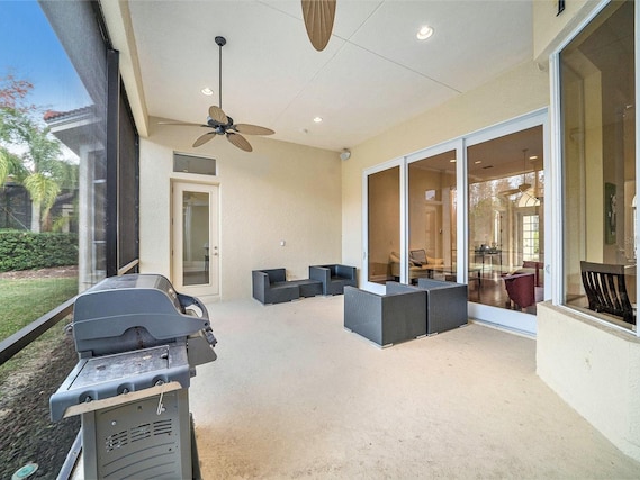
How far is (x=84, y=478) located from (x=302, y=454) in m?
1.04

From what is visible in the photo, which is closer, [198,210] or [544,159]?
[544,159]

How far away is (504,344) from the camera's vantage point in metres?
3.19

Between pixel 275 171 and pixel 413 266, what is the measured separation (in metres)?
3.47

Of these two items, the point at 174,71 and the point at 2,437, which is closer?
the point at 2,437

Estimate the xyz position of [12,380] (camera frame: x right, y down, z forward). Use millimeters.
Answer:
(-1252, 571, 1007)

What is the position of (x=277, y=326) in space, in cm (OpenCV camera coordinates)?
(-62, 123, 374)

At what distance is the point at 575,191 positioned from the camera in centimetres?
258

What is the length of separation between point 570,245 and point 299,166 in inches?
189

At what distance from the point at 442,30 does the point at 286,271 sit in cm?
466

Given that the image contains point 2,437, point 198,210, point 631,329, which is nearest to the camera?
point 2,437

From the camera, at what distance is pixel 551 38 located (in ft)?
7.68

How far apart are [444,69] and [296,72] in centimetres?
192

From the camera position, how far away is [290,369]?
2.55m

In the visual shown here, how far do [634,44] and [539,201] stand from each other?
2.14 m

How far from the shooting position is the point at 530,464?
60.8 inches

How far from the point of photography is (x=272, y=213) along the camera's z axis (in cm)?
575

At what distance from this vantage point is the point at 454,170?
4.40 m

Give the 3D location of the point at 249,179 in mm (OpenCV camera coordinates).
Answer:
(-1496, -1263, 5440)

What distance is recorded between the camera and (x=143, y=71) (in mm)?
3317

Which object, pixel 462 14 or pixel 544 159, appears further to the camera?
pixel 544 159

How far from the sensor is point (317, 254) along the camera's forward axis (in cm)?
637

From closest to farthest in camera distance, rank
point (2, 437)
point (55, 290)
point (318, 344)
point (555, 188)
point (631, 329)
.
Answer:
point (2, 437), point (55, 290), point (631, 329), point (555, 188), point (318, 344)
